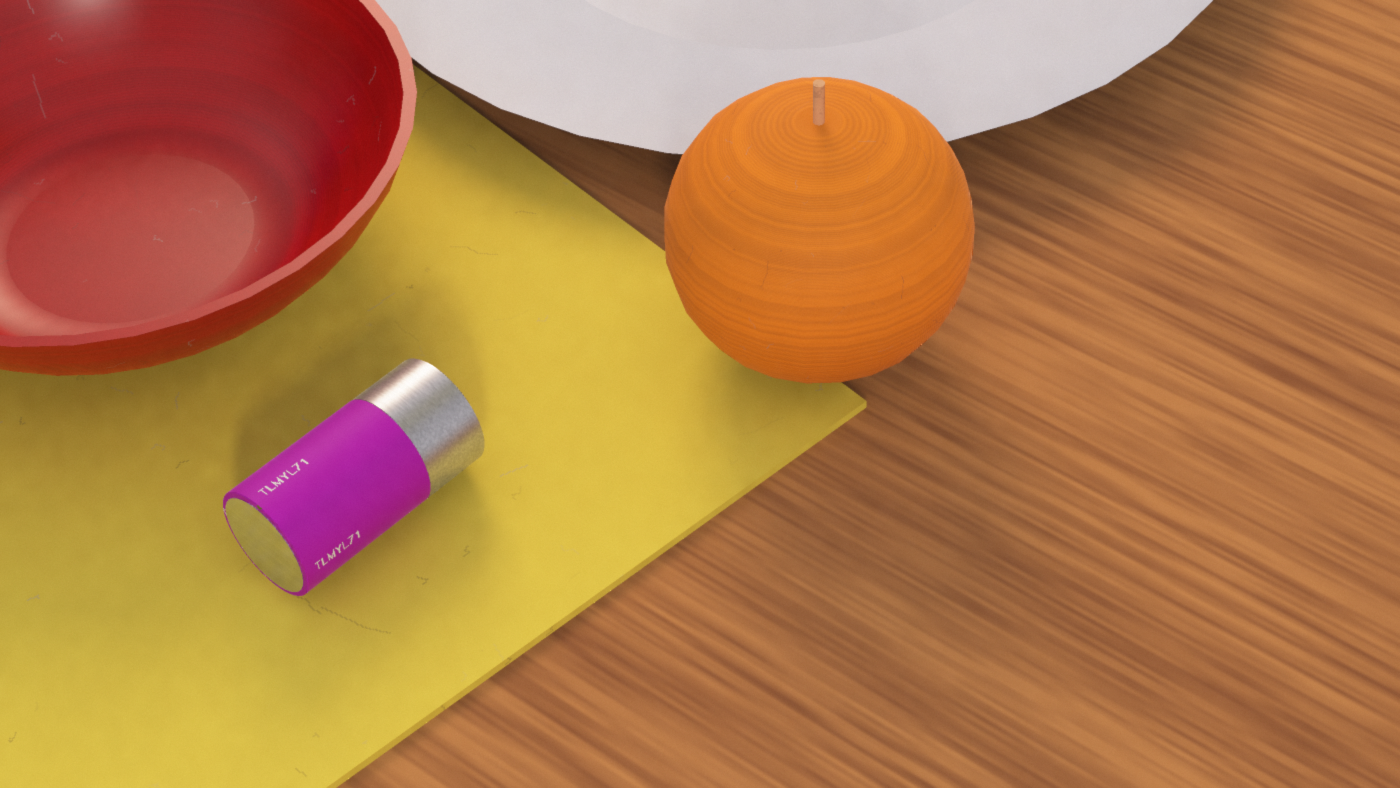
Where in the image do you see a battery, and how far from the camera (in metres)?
(354, 476), 0.499 metres

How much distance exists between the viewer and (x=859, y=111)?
0.514 m

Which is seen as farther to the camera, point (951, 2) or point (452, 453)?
point (951, 2)

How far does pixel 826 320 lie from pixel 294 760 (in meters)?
0.138

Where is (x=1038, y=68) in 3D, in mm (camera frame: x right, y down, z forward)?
(82, -79, 596)

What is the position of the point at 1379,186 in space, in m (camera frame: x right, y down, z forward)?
(0.161, -0.049, 0.585)

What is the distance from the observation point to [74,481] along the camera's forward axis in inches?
20.94

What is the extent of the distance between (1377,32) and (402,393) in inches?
10.82

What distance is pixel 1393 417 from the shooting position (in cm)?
53.5

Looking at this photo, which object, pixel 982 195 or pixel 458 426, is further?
pixel 982 195

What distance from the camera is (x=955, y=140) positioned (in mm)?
602

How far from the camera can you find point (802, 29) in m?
0.623

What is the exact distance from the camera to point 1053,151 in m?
0.598

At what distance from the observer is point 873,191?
50.3 centimetres

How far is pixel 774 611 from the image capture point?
0.504 metres

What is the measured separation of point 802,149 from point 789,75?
0.101 m

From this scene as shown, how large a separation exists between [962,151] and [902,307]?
100 mm

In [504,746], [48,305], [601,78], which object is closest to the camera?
[504,746]
